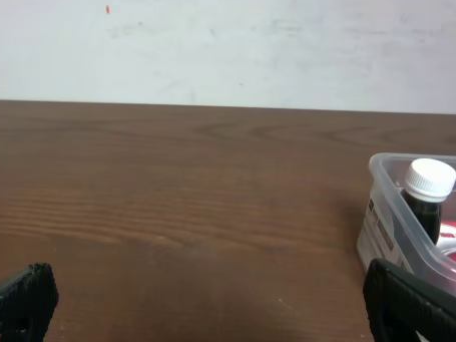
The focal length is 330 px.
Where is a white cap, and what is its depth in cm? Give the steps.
Position in the image: (431, 176)
Opposite edges: (423, 199), (436, 160)
Apparent span = sqrt((436 - 423)**2 + (199 - 160)**2) = 41 px
Real span ~ 3.0 cm
Depth = focal length * real span / apparent span = 330 * 3.0 / 41 = 24.1 cm
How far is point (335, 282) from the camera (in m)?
0.29
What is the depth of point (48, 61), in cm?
59.0
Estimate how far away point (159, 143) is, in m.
0.50
